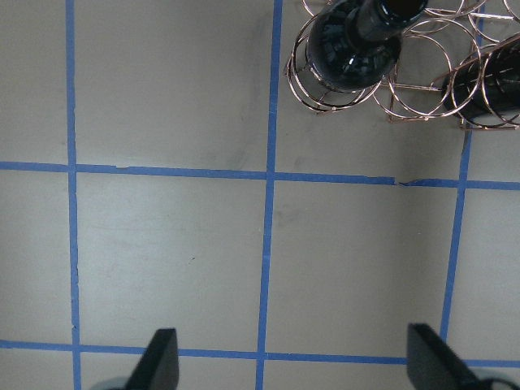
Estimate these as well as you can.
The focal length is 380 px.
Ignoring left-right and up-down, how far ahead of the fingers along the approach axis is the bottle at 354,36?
About 115 mm along the axis.

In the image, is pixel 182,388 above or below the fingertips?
Pixel 182,388 appears below the fingertips in the image.

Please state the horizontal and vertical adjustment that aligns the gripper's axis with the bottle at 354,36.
Move the gripper 52 mm to the right and 159 mm up.

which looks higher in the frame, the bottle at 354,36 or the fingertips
In the frame, the bottle at 354,36 appears higher than the fingertips.

